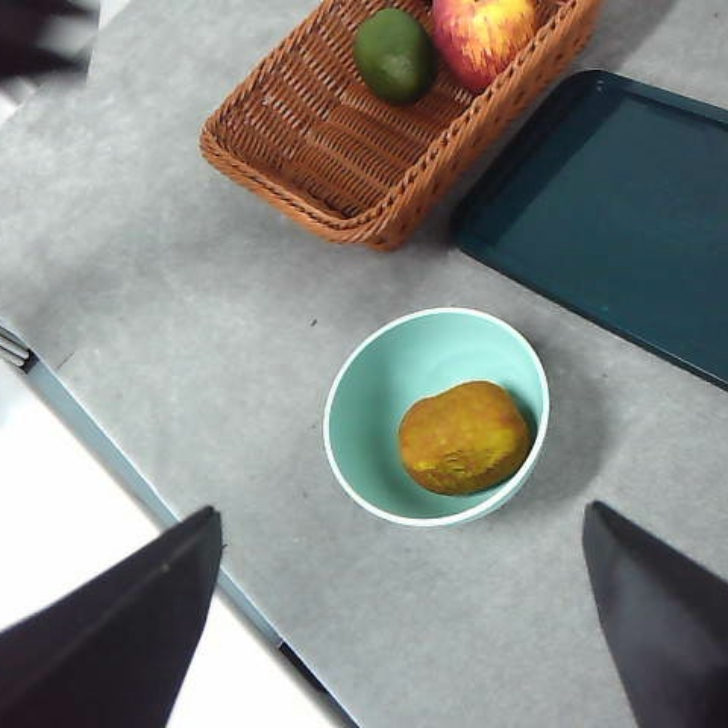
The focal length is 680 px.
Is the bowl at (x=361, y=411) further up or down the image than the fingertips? up
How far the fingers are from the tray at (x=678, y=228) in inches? 13.6
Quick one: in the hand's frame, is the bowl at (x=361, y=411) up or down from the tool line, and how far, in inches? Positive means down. 3.7
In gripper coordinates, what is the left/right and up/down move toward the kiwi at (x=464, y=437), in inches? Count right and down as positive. (1.2, 3.6)
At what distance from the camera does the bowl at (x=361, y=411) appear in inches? 15.3
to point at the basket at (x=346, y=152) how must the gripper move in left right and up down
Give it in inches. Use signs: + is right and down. (-1.6, -1.3)
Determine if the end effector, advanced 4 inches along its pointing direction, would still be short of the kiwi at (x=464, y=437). yes
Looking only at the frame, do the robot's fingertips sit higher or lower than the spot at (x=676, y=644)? higher
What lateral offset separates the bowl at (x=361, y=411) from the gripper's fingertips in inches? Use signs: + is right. -0.9
